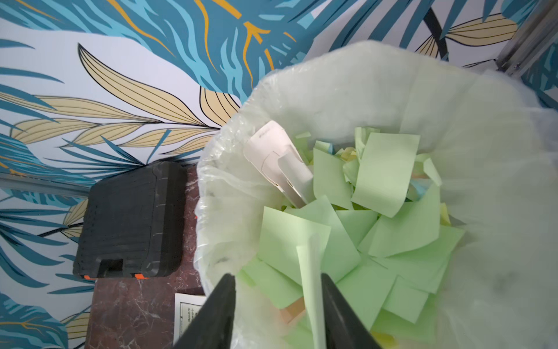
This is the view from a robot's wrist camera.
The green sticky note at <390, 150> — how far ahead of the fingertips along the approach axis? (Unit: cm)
Still 12 cm.
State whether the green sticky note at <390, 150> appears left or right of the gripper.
Right!
